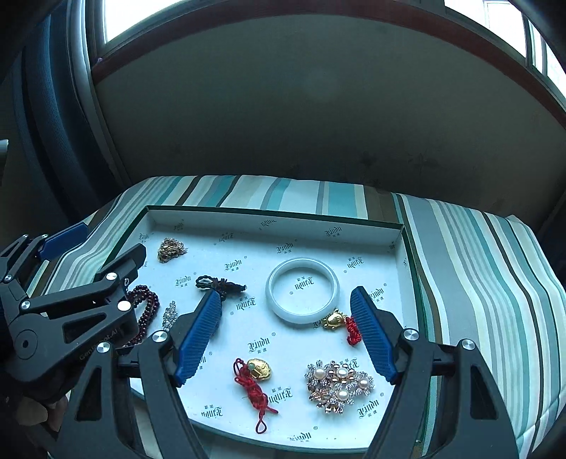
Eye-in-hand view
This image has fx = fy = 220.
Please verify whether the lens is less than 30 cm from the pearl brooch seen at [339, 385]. Yes
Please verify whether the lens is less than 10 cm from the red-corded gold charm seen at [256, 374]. No
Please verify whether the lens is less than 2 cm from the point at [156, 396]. No
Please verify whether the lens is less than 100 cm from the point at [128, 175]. Yes
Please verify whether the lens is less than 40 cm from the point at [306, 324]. Yes
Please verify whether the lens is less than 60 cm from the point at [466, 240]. Yes
